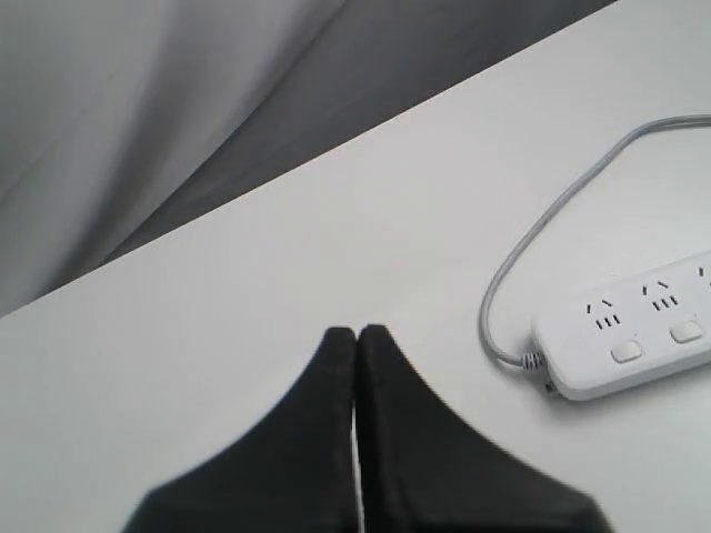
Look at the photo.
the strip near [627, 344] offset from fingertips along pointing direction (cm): 25
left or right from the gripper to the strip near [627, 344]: right
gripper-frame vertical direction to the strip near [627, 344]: down
